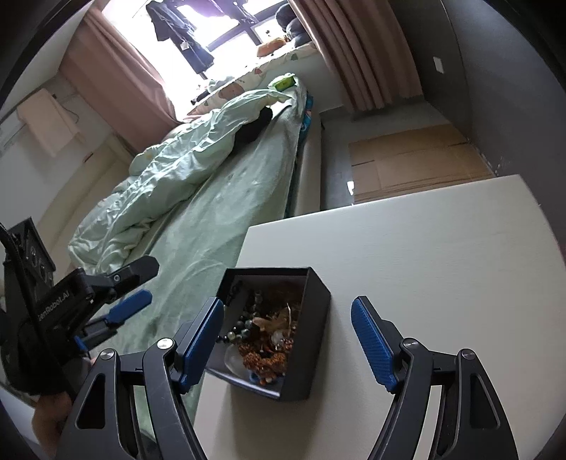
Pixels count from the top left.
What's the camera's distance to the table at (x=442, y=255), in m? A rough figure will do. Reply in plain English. I'd estimate 0.18 meters.
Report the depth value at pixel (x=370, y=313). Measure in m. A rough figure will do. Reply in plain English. I'd say 0.10 meters.
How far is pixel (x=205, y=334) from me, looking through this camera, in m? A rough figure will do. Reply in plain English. Maybe 0.09 meters.
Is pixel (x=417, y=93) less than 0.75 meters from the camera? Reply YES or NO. NO.
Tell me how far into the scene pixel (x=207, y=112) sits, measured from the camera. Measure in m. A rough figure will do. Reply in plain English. About 1.47 meters from the camera.
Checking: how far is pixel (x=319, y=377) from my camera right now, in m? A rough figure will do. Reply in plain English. 0.17 meters.
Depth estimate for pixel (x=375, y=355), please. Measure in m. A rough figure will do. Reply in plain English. Its depth is about 0.08 meters.
